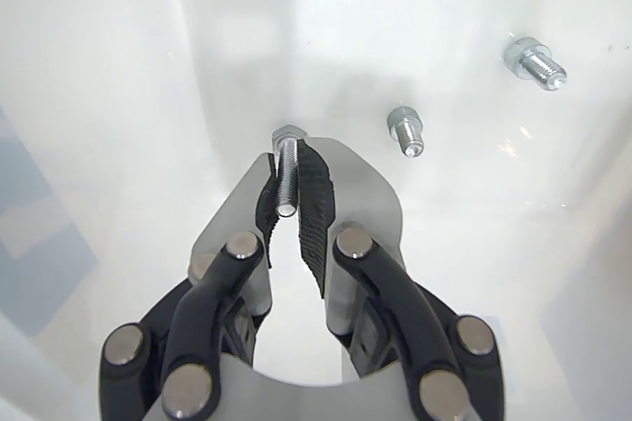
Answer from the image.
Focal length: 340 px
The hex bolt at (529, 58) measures 0.012 m across.
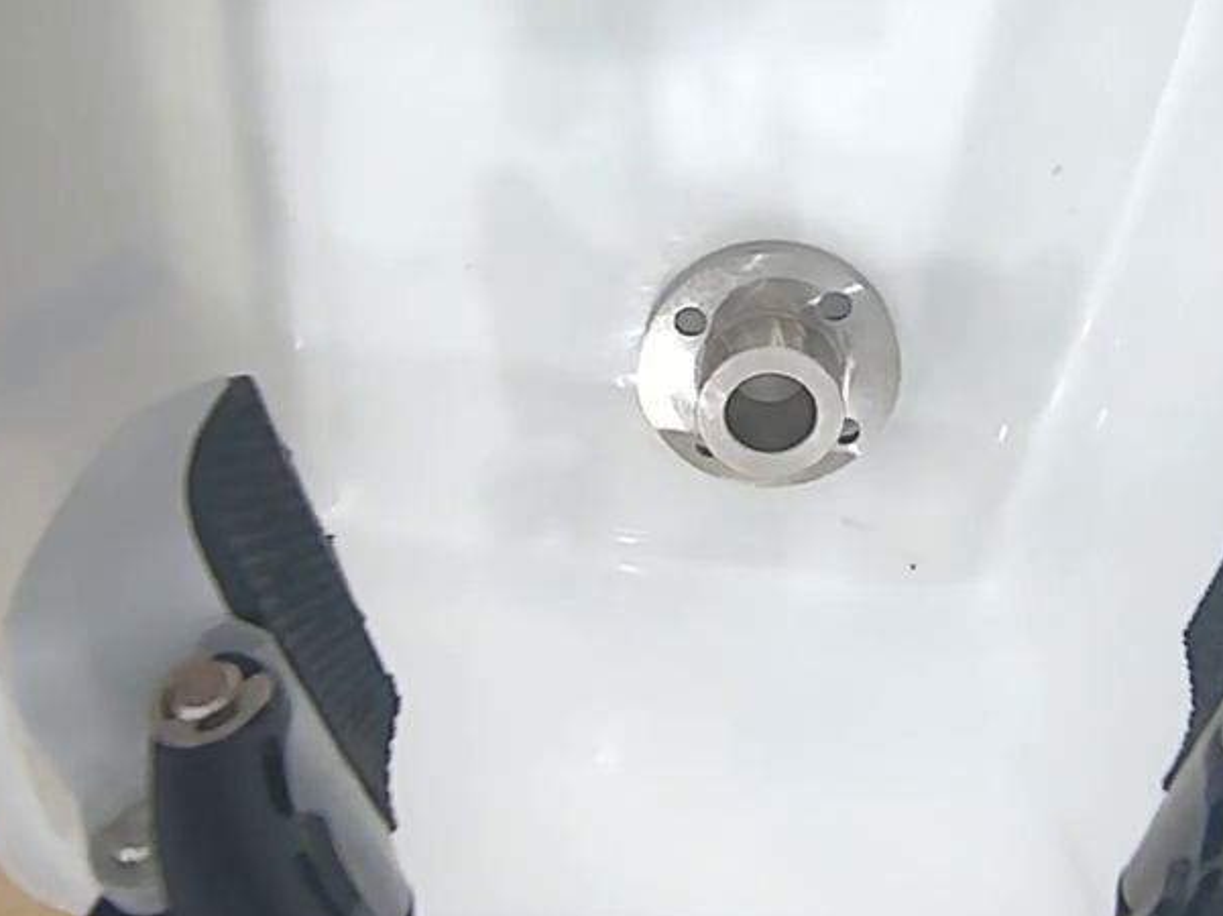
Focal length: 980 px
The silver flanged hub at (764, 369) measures 0.055 m across.
